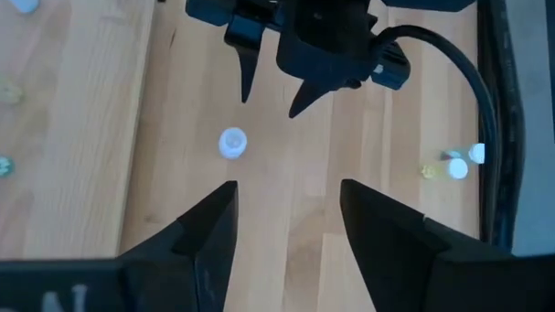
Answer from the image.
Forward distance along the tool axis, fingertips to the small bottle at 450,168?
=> about 25 centimetres
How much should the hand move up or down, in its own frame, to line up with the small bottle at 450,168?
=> down 10 centimetres
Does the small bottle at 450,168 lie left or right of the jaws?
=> right
